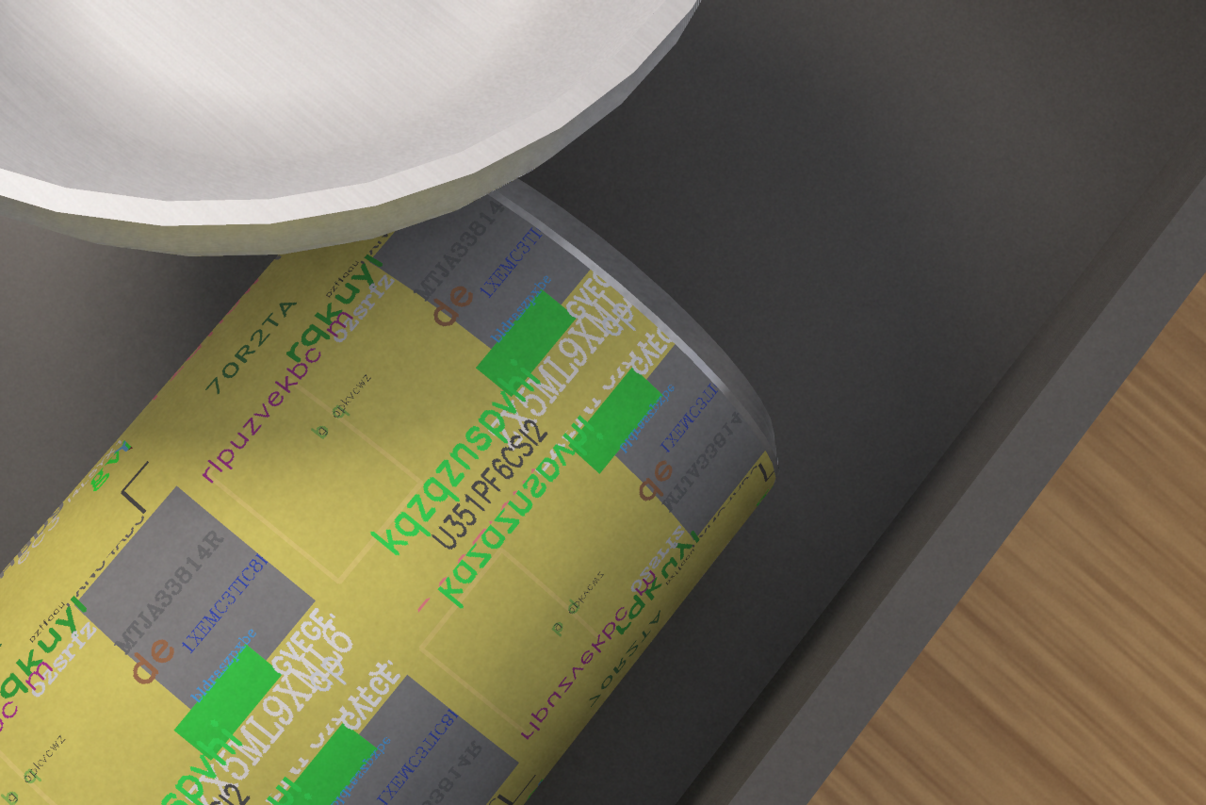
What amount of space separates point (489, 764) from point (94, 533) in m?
0.06

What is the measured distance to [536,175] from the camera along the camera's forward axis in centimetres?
29.1

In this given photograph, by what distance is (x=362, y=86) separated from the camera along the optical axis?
23.0 centimetres

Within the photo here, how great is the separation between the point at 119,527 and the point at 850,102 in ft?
0.48

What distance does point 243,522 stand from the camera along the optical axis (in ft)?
0.68

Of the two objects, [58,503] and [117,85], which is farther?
[58,503]

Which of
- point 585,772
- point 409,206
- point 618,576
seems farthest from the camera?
point 585,772

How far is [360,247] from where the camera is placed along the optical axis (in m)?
0.22

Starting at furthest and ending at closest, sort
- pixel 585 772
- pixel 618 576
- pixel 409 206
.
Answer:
pixel 585 772 → pixel 618 576 → pixel 409 206

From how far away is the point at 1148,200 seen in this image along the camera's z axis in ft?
0.89

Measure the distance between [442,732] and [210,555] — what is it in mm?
35

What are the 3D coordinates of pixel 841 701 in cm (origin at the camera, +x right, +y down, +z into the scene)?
(2.8, 3.5, 20.4)

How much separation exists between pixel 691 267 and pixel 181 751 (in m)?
0.13

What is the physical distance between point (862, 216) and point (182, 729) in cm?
14.7

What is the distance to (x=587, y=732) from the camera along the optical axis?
27.3 cm

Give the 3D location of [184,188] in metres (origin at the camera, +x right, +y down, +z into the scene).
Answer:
(-0.052, -0.027, 0.216)

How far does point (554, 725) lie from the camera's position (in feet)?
0.73

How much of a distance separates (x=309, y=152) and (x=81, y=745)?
0.08 m

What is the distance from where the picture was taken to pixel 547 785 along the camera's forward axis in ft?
0.89

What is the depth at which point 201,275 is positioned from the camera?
0.940ft

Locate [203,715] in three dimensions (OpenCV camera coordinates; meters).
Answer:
(-0.046, 0.036, 0.200)

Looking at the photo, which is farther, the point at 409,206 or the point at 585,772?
the point at 585,772

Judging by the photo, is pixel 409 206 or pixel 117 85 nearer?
pixel 409 206
